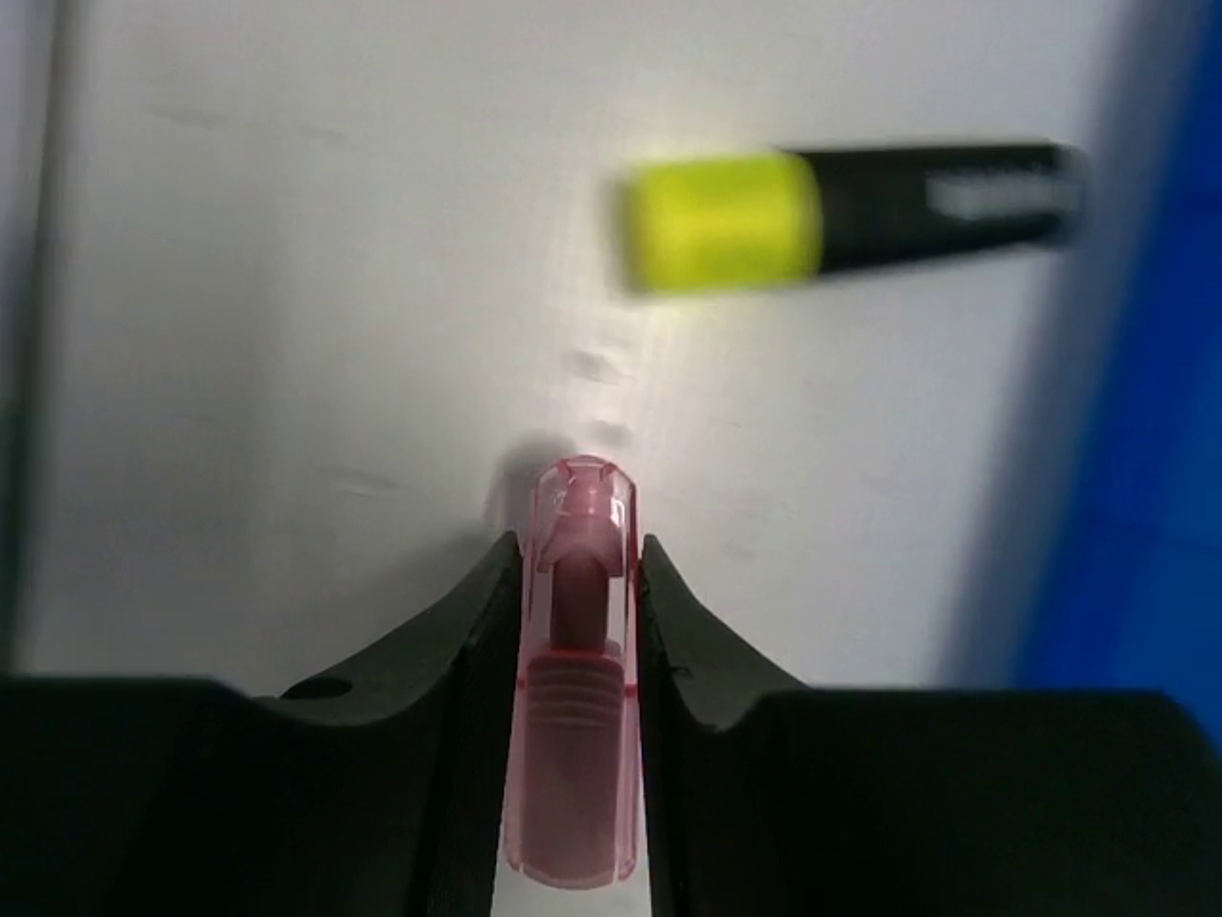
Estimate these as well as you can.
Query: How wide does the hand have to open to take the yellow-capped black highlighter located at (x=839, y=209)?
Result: 0.024 metres
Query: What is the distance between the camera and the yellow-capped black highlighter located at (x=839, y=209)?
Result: 0.153 metres
